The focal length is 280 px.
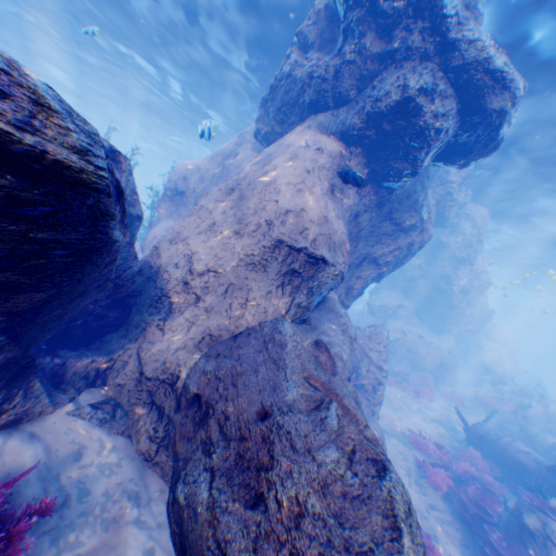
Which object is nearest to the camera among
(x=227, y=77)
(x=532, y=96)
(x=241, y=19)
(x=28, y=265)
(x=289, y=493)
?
(x=28, y=265)

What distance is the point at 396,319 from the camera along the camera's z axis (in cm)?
2150

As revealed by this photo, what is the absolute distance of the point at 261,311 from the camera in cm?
535

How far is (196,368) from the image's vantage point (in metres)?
4.48

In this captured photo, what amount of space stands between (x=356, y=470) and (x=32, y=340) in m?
4.42

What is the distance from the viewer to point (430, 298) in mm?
21219

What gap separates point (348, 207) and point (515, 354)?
3056cm

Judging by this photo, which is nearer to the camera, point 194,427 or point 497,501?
point 194,427

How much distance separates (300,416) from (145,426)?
9.04ft

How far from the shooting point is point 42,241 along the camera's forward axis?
8.36ft

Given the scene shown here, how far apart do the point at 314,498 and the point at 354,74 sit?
329 inches

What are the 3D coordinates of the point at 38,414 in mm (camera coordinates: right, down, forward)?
(-3301, 1887, 3834)

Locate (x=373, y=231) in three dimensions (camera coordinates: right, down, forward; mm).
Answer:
(3200, -1549, 9266)

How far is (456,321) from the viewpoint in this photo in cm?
2136

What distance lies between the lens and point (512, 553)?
24.2ft

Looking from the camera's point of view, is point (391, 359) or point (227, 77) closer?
point (227, 77)

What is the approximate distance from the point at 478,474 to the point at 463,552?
12.1 ft

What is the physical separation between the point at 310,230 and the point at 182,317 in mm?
3145

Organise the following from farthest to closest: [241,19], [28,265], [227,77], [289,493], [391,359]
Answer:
1. [391,359]
2. [227,77]
3. [241,19]
4. [289,493]
5. [28,265]

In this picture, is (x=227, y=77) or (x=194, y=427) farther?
(x=227, y=77)

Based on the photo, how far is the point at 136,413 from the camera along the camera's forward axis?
472cm

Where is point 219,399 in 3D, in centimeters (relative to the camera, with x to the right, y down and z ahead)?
(-83, 171, 393)

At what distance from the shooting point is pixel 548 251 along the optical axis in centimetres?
2216
